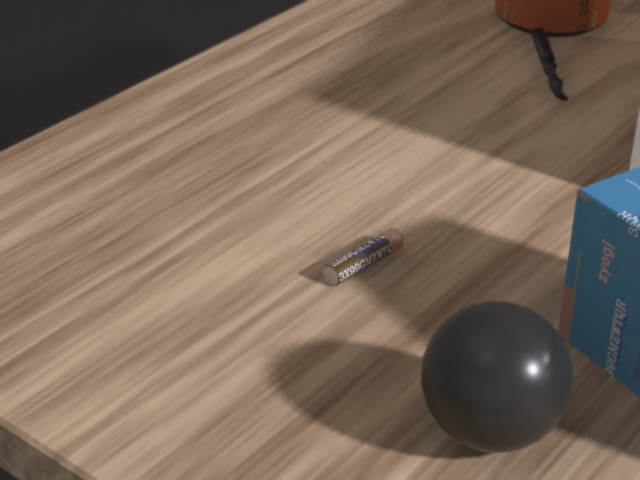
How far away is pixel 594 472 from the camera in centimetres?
46.2

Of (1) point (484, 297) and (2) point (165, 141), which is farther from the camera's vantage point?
(2) point (165, 141)

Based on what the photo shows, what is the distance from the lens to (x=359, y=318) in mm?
540

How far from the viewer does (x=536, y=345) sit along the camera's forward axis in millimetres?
442

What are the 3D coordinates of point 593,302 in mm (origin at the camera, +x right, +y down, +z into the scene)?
(111, 25, 502)

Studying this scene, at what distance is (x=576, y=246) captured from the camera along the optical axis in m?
0.501

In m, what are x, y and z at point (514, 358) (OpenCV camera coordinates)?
(0.069, 0.042, 0.437)

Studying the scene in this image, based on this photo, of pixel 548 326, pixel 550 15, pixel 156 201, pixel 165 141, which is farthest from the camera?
pixel 550 15

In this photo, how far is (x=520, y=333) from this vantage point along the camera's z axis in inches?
17.42

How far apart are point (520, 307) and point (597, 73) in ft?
1.060

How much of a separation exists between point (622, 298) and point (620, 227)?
3.0cm

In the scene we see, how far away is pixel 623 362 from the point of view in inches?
19.59

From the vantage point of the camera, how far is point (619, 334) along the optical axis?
49.4 centimetres

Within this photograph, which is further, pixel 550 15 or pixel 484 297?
pixel 550 15

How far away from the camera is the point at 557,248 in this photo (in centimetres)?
58.5

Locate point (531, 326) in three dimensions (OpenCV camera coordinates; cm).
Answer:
(7.6, 3.1, 44.7)

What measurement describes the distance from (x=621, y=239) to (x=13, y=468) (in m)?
0.257

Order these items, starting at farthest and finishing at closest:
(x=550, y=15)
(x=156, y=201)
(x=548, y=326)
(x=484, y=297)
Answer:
(x=550, y=15) → (x=156, y=201) → (x=484, y=297) → (x=548, y=326)

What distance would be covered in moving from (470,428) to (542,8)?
15.67 inches

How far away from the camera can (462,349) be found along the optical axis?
44.3cm

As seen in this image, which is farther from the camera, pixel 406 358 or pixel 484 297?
pixel 484 297

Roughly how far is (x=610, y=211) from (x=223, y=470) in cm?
17.8
